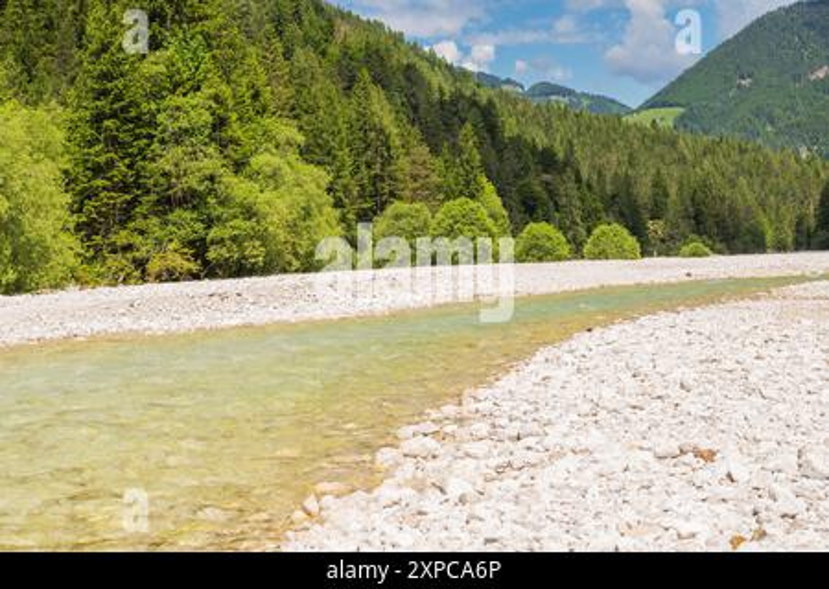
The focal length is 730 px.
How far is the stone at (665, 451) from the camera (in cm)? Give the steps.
Opposite edges: (653, 450), (681, 450)
Real span ≈ 34.6 cm
Span in the image = 681 - 653 = 28 px
Depth = focal length · real span / span in the image = 730 · 34.6 / 28 = 902.1 cm
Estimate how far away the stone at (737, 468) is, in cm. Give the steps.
Opposite edges: (736, 454), (736, 482)
Real span ≈ 30.7 cm
Span in the image = 482 - 454 = 28 px
Depth = focal length · real span / span in the image = 730 · 30.7 / 28 = 800.4 cm
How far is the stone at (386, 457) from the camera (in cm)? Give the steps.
Opposite edges: (374, 456), (401, 456)
Real span ≈ 38.7 cm
Span in the image = 401 - 374 = 27 px
Depth = focal length · real span / span in the image = 730 · 38.7 / 27 = 1046.3 cm
